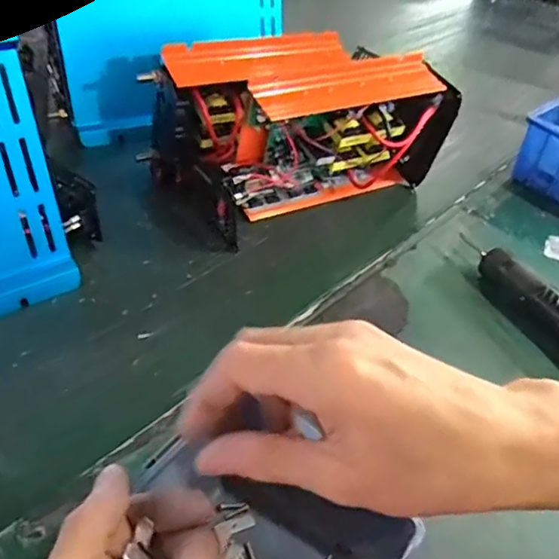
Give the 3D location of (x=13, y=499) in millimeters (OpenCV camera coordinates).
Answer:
(-162, 134, 351)

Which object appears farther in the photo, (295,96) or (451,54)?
(451,54)

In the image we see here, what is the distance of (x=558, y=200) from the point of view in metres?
0.675

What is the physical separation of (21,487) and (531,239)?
52.9 cm

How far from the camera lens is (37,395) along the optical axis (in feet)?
1.368

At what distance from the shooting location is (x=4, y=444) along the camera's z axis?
38.4 centimetres

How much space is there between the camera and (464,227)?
24.04 inches

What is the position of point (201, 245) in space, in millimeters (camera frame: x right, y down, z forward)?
(-76, -33, 559)

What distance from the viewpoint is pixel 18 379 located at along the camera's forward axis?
0.426 metres

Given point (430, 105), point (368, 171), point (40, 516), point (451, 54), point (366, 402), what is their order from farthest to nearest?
point (451, 54) → point (368, 171) → point (430, 105) → point (40, 516) → point (366, 402)

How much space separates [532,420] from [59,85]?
2.054 feet

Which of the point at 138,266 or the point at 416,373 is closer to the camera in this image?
the point at 416,373

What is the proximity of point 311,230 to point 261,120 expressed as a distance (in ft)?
0.410

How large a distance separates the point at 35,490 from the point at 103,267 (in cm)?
21.3

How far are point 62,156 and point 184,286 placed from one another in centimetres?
28.4

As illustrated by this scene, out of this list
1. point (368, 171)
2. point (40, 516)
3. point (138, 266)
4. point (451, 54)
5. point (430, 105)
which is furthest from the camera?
point (451, 54)

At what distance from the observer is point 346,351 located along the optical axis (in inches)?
8.51

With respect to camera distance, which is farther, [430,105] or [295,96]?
[430,105]

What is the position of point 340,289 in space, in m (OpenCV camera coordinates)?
(0.057, 0.009, 0.533)

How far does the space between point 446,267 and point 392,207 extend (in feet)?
0.404

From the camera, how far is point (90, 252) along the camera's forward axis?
52.5 cm

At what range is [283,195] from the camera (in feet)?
2.050

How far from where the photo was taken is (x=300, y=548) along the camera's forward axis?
345mm
